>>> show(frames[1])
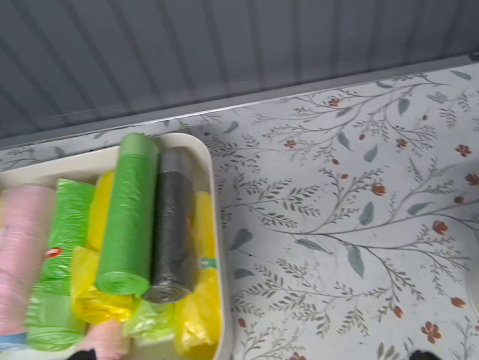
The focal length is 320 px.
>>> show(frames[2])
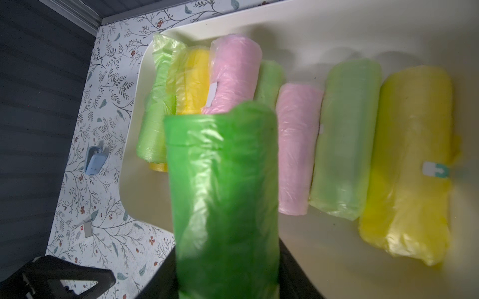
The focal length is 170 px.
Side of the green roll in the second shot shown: right.
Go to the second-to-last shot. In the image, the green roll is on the left.
